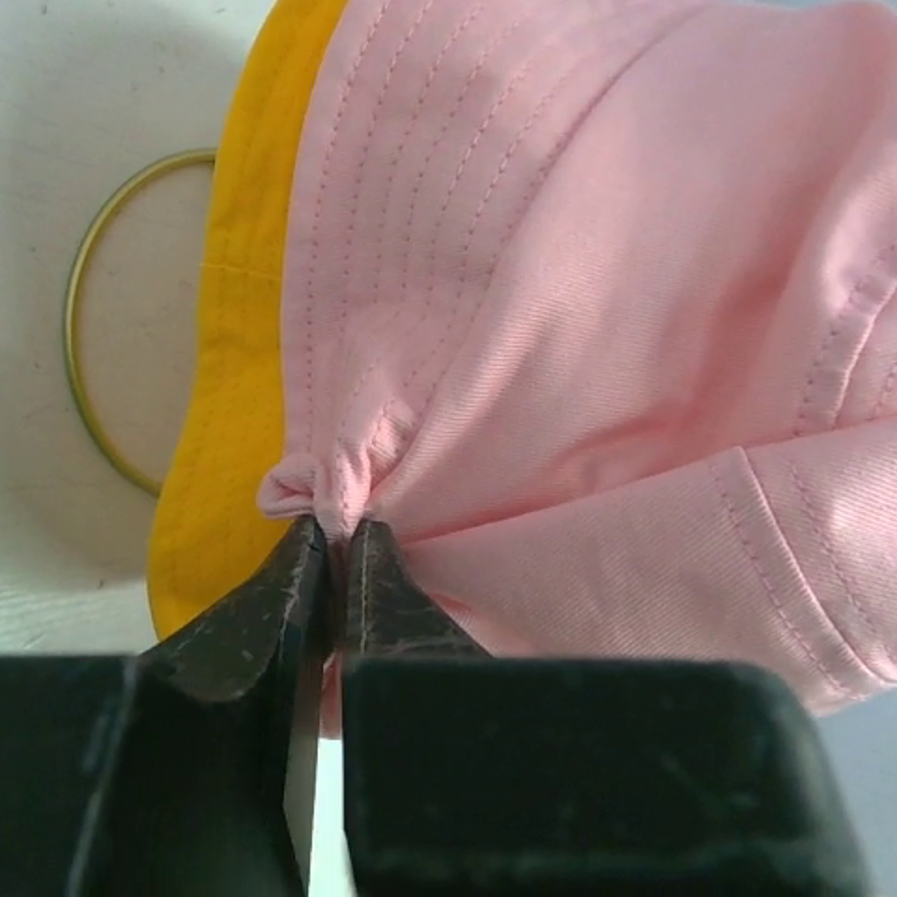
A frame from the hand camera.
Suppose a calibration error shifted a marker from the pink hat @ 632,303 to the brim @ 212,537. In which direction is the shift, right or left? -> Left
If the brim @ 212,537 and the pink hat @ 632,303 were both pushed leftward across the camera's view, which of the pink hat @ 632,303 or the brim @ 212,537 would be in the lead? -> The brim
